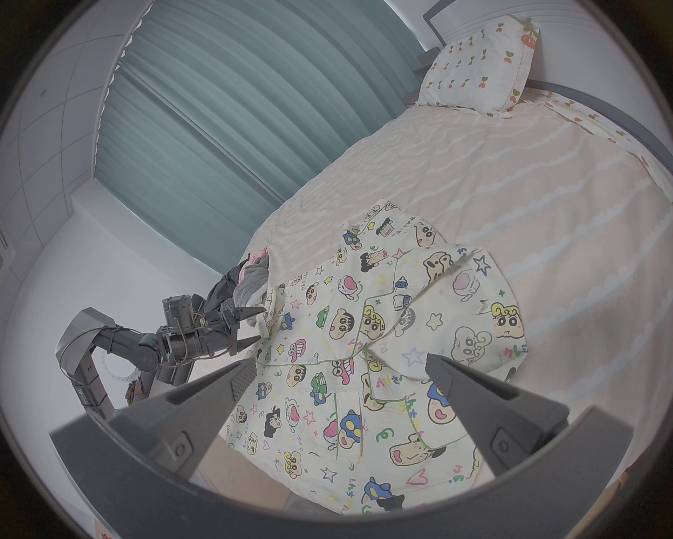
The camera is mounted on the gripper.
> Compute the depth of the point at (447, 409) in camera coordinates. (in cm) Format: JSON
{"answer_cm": 12.2}
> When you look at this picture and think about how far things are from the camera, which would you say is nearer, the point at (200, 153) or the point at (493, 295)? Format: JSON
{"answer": "point at (493, 295)"}
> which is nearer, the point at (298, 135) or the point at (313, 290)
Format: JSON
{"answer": "point at (313, 290)"}
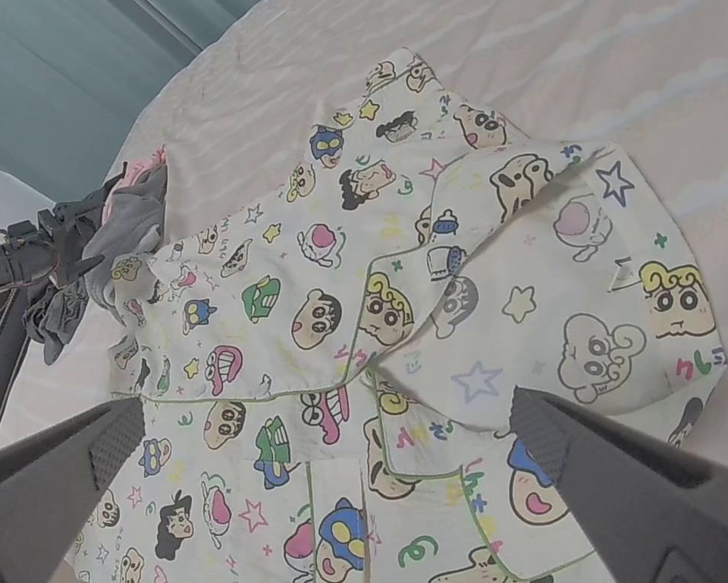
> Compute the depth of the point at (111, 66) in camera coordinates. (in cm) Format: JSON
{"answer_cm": 135.6}
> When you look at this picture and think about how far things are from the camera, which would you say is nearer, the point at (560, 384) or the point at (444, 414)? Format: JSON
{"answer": "point at (560, 384)"}
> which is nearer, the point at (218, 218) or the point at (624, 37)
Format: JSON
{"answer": "point at (624, 37)"}
